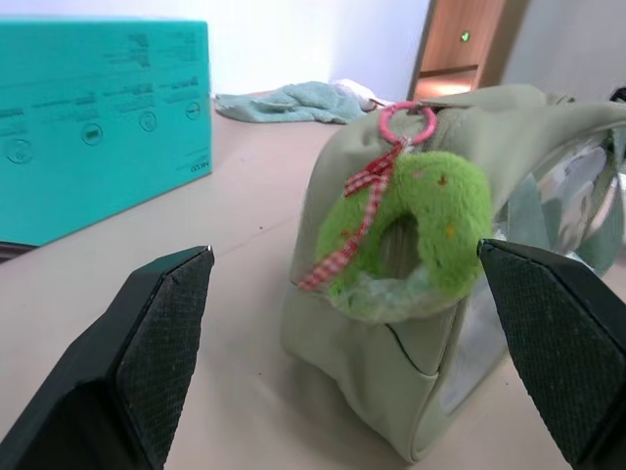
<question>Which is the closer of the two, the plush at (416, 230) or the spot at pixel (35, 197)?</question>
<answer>The plush at (416, 230) is the nearer one.</answer>
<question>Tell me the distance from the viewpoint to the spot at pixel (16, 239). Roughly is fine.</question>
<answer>29 cm or so.</answer>
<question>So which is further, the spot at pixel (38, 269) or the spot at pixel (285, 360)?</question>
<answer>The spot at pixel (38, 269) is farther.</answer>
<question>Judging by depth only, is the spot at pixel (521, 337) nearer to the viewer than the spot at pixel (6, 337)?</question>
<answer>Yes</answer>
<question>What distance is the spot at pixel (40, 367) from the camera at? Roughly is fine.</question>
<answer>22 cm.</answer>
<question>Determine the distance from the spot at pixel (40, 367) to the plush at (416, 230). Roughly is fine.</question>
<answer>Around 22 cm.</answer>
